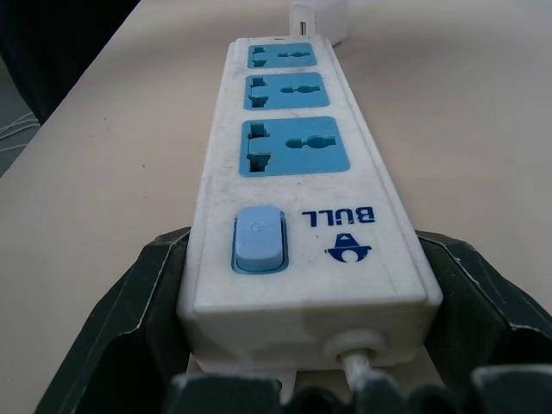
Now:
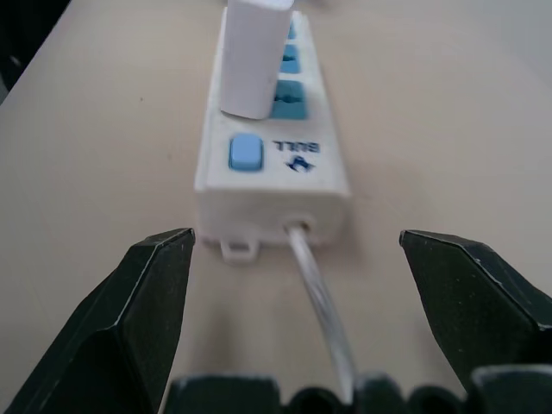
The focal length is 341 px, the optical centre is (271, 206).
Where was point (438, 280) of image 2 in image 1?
on the gripper
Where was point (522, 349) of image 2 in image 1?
on the gripper
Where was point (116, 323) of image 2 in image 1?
on the gripper
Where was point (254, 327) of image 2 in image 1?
out of view
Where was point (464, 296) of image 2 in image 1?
on the gripper
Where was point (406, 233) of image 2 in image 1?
on the gripper
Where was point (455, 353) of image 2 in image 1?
on the gripper
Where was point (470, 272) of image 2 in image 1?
on the gripper
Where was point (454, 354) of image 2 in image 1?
on the gripper
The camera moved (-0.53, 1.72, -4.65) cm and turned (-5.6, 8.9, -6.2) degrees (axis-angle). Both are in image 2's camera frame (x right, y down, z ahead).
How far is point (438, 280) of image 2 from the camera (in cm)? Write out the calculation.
In image 1: it moves with the camera, so can't triangulate
Depth by eye ≈ 8.4 cm
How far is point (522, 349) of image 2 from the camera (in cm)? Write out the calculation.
In image 1: it moves with the camera, so can't triangulate
Depth by eye ≈ 6.0 cm
